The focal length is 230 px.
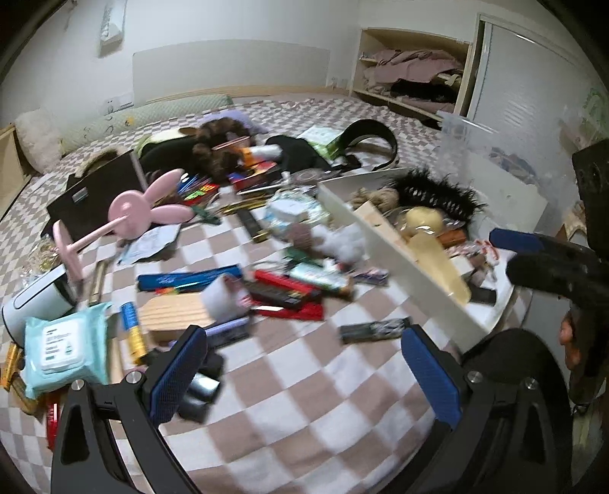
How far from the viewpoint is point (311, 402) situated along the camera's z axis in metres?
0.173

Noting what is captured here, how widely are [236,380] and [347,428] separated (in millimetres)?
105

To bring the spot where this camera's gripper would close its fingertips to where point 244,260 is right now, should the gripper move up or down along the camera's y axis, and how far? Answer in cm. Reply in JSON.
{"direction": "up", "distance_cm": 3.6}

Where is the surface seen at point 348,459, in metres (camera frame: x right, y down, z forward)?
(0.037, 0.162, 0.137)

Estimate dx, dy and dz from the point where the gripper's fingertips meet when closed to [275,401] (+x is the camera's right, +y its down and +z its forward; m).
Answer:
(-0.023, 0.085, 0.041)

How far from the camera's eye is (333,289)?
251 mm

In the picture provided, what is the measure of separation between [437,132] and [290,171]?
1.058 metres

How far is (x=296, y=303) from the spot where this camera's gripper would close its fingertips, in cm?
10.0

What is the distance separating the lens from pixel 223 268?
26.7 centimetres

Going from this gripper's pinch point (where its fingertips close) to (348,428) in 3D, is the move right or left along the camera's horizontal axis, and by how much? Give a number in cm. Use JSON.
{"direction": "right", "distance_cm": 3.8}

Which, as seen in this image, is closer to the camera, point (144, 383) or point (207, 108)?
point (144, 383)

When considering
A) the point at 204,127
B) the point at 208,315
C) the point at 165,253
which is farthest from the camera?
the point at 204,127

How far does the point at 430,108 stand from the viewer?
3.321 ft

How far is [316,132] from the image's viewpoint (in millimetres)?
544

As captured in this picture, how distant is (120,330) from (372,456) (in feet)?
0.932

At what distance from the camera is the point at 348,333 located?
217 mm

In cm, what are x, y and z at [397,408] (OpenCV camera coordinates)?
(8.7, 13.5, 17.0)

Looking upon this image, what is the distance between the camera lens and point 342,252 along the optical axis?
26.5cm

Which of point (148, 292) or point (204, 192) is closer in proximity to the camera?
point (148, 292)

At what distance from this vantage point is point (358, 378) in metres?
0.190

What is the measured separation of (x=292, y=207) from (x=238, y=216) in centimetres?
8.9

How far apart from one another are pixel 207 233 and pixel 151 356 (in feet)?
0.632

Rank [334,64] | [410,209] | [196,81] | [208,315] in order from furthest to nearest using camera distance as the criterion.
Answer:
[334,64] > [196,81] > [410,209] > [208,315]

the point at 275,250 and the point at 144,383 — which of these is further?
the point at 275,250

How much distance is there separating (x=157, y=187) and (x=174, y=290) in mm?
161

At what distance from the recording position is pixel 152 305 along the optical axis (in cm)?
20.4

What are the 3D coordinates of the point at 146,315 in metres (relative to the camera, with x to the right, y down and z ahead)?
(-0.158, 0.055, 0.195)
